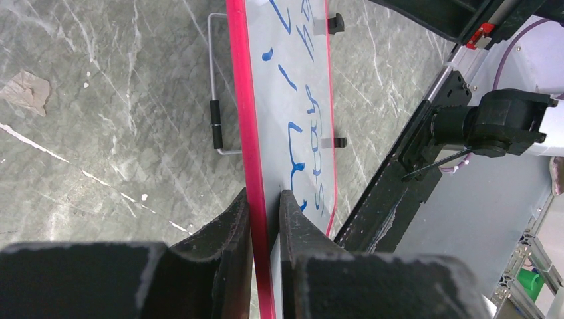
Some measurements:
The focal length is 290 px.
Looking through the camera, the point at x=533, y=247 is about 70.5 cm away.
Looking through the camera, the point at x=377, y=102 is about 43.6 cm away.
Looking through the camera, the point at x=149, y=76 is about 29.1 cm away.
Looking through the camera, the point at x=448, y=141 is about 46.2 cm away.
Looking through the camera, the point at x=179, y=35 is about 29.9 cm away.
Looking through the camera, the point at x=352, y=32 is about 39.8 cm away.
